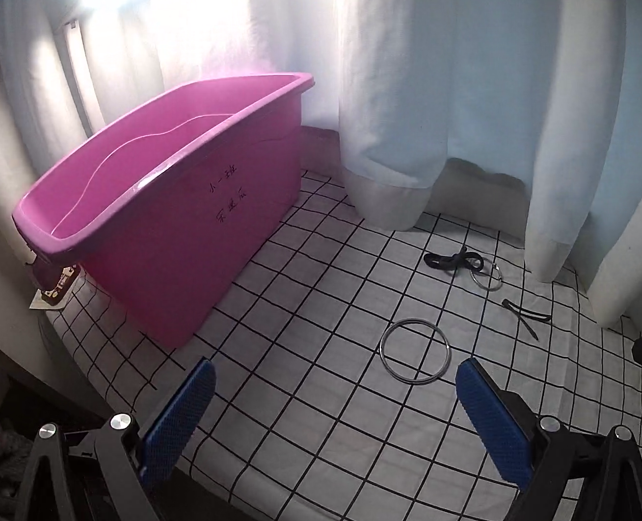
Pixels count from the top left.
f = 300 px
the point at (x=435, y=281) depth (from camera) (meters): 0.332
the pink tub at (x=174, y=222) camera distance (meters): 0.218
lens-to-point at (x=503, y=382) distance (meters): 0.240
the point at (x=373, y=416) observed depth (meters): 0.237
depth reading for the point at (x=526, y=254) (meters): 0.333
